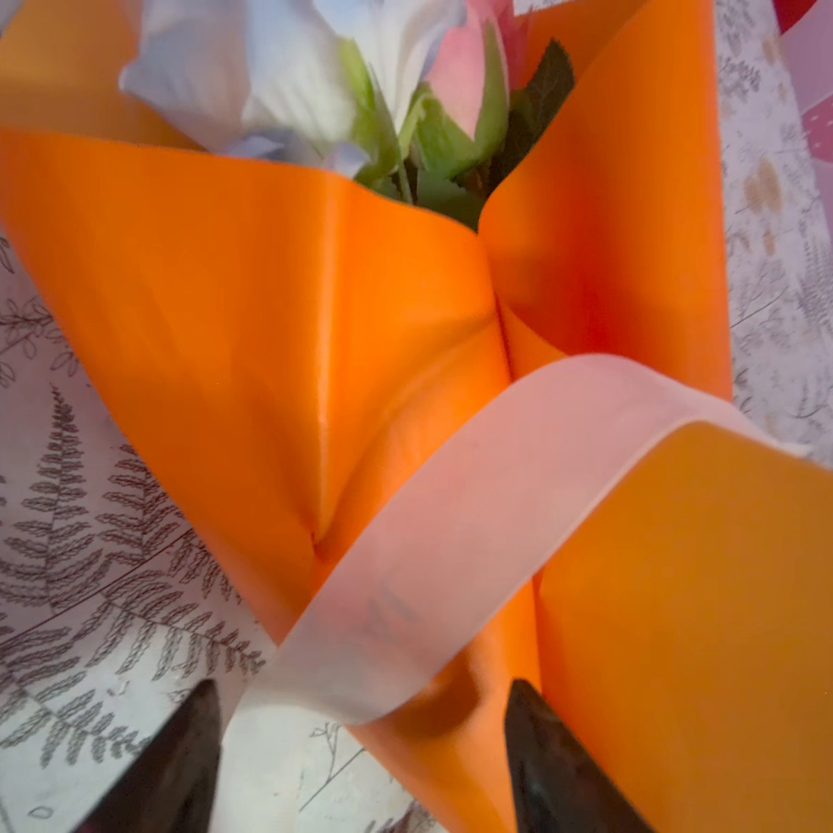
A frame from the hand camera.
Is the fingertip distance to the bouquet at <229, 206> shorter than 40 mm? no
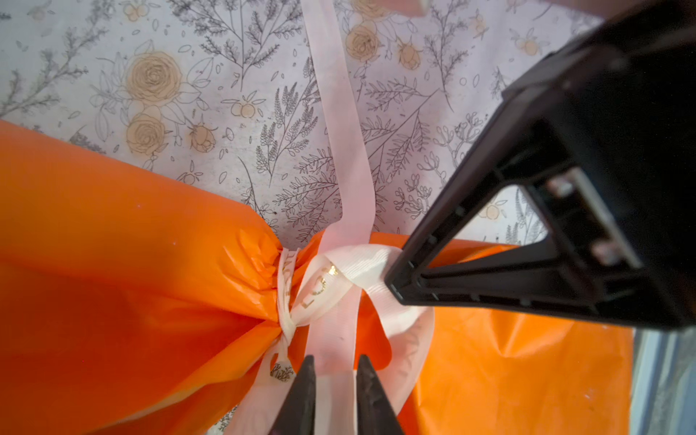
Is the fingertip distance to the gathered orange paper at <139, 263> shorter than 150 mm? yes
